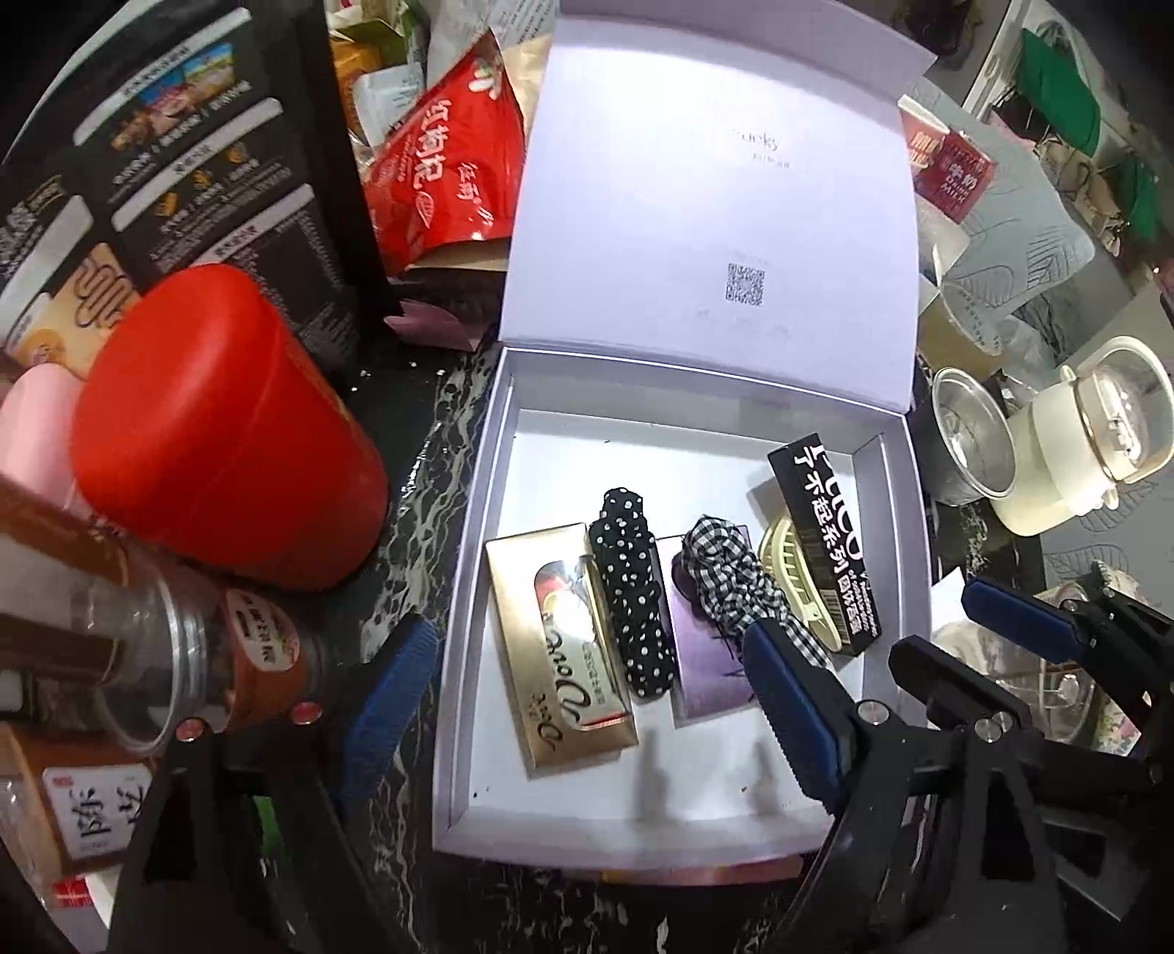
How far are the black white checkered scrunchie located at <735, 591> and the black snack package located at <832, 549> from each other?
approximately 6.0cm

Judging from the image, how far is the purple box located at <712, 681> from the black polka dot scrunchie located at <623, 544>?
approximately 7.8cm

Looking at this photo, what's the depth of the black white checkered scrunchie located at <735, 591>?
approximately 18.5cm

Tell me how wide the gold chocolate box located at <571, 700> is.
approximately 4.3cm

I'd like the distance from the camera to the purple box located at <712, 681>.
approximately 19.2cm

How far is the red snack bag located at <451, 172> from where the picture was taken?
approximately 18.0cm

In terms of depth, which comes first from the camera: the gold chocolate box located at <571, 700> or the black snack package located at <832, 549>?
the gold chocolate box

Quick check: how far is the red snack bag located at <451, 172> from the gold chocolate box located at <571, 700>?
approximately 25.5cm

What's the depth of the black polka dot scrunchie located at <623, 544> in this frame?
approximately 20.2cm

